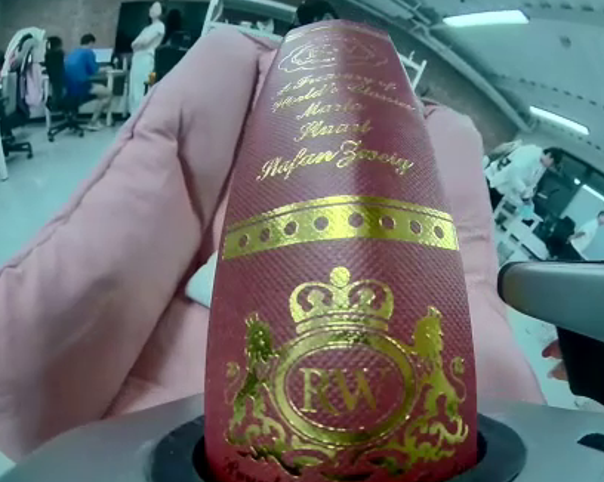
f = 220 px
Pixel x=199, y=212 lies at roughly 0.381m from the camera.
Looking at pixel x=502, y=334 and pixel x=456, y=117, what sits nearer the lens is pixel x=502, y=334.
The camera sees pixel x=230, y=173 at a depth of 0.415m.
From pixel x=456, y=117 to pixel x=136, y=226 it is 0.630m.
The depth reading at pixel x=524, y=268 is 0.076m.
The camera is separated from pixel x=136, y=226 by 0.238m.
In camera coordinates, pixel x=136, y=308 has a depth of 0.220m.
